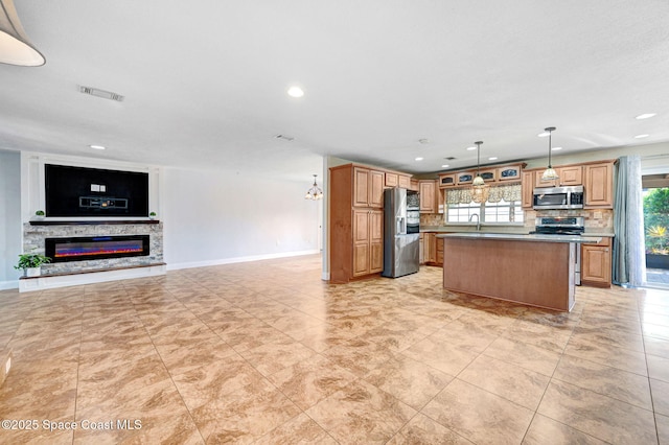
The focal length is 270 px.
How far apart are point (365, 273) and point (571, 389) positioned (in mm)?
3796

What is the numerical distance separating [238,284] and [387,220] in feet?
11.0

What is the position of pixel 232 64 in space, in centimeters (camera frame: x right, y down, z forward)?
(-86, -133, 226)

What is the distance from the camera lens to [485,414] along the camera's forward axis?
1.73 meters

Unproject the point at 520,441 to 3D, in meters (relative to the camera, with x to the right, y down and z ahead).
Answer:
(1.05, 1.24, 1.52)

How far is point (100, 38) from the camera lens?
1.92 m

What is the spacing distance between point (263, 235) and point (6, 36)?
24.8ft

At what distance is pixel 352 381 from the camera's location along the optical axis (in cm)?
208

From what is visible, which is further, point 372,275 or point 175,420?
point 372,275

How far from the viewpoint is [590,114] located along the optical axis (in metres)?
3.37

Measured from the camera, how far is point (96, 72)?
7.79 feet

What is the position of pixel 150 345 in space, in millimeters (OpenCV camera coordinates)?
(-1860, 1238, 2705)

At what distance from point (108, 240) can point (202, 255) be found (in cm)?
208

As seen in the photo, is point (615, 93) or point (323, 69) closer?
point (323, 69)

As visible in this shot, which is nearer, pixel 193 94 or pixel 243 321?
pixel 193 94

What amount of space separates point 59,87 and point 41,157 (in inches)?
156

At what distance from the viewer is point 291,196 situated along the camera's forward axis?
30.5 feet

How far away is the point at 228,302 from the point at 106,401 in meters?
2.24

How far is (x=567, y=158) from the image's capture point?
5559mm

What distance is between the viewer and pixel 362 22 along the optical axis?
5.87ft

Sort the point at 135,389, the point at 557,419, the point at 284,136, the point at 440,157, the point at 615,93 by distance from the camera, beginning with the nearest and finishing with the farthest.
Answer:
the point at 557,419 → the point at 135,389 → the point at 615,93 → the point at 284,136 → the point at 440,157

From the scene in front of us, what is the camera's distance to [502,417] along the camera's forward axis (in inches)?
67.2

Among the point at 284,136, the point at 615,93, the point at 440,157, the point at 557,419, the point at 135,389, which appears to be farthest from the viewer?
the point at 440,157
